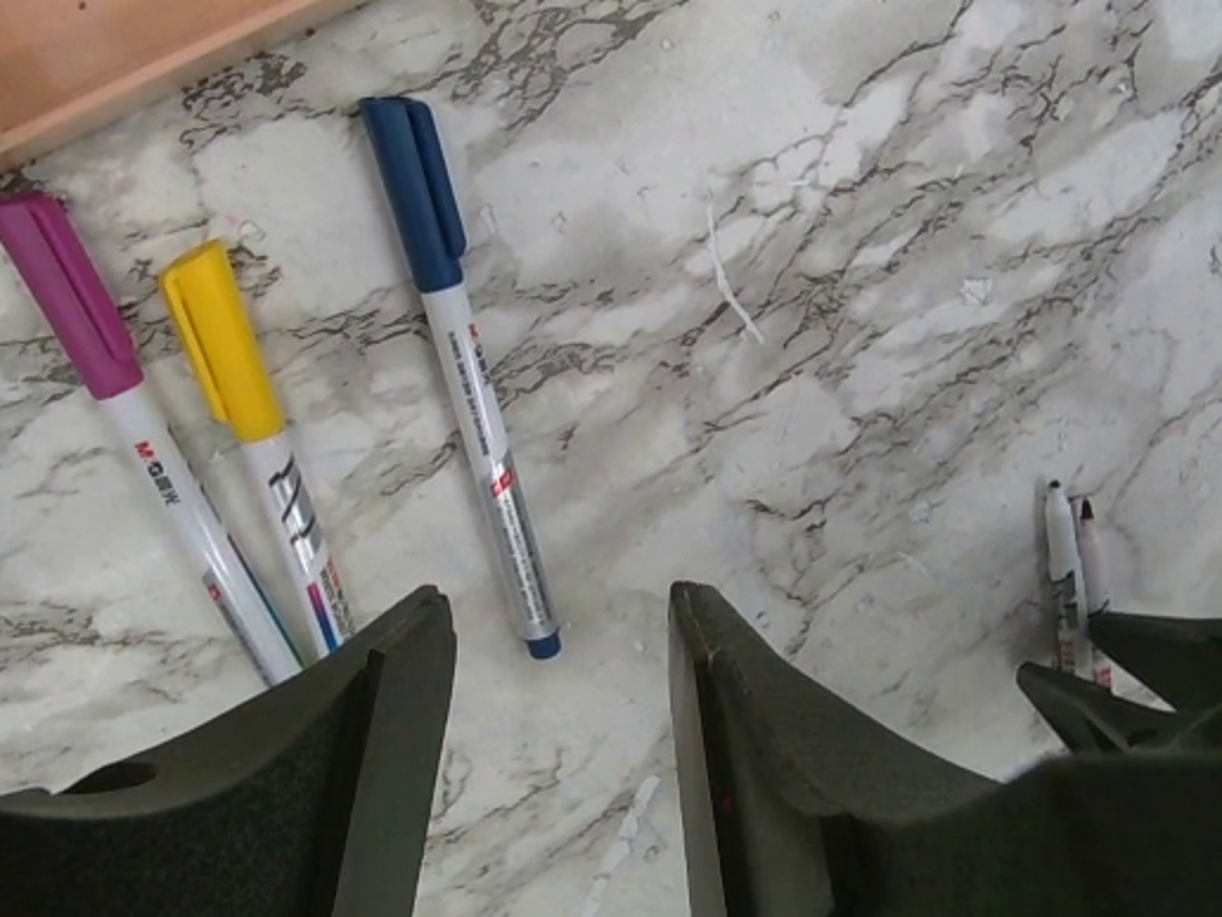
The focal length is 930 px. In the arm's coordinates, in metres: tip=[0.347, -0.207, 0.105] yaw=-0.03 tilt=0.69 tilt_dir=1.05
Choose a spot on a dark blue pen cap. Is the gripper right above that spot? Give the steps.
Dark blue pen cap: at (401, 126)
Where the gripper would land: (440, 471)
Error right in the image ~ -0.007 m
Error up in the image ~ 0.079 m
Image right, in the arm's axes = (cos(yaw), sin(yaw)) = (cos(-0.03), sin(-0.03)) = (1.000, -0.030)
Image up, in the arm's axes = (-sin(yaw), cos(yaw)) = (0.030, 1.000)
Move = error right * image right + error up * image up = -0.007 * (1.000, -0.030) + 0.079 * (0.030, 1.000) = (-0.005, 0.079) m
New position = tip + move = (0.347, -0.207) + (-0.005, 0.079) = (0.342, -0.128) m
Length of the move = sqrt((-0.005)**2 + 0.079**2) = 0.079 m
Lined up (within 0.02 m)? 0.079 >= 0.02, so no
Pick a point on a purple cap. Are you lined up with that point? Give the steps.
Purple cap: at (34, 228)
Where the gripper would land: (440, 471)
Error right in the image ~ -0.078 m
Error up in the image ~ 0.059 m
Image right, in the arm's axes = (cos(yaw), sin(yaw)) = (cos(-0.03), sin(-0.03)) = (1.000, -0.030)
Image up, in the arm's axes = (-sin(yaw), cos(yaw)) = (0.030, 1.000)
Move = error right * image right + error up * image up = -0.078 * (1.000, -0.030) + 0.059 * (0.030, 1.000) = (-0.076, 0.061) m
New position = tip + move = (0.347, -0.207) + (-0.076, 0.061) = (0.271, -0.146) m
Length of the move = sqrt((-0.076)**2 + 0.061**2) = 0.097 m
Lined up (within 0.02 m)? 0.097 >= 0.02, so no
